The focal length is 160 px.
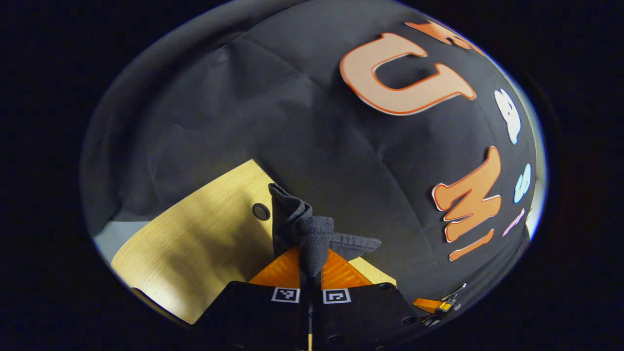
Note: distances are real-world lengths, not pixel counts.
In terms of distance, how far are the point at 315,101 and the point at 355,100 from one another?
0.401 feet

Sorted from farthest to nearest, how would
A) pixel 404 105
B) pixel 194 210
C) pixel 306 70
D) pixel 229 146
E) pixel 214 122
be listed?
pixel 229 146
pixel 214 122
pixel 306 70
pixel 404 105
pixel 194 210

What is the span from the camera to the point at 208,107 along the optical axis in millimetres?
402

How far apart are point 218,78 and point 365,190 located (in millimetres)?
651

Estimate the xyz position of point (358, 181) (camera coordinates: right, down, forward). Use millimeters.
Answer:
(144, 10, 471)

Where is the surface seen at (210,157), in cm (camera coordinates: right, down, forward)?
(-40.3, -9.8, 52.1)

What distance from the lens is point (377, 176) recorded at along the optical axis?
17.14 inches

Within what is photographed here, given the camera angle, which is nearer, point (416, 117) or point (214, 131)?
point (416, 117)

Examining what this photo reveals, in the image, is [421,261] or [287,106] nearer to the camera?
[287,106]

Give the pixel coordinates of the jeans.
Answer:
(304, 229)

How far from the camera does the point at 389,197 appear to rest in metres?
0.45

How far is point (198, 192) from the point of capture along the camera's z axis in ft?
0.96

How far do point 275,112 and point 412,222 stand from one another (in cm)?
64.3

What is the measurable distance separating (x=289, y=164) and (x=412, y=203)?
446 mm

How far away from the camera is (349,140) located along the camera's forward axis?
16.79 inches

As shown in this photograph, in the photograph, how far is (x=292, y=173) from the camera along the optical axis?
0.56m

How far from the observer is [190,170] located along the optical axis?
49.8 centimetres

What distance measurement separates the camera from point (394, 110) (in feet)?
1.05
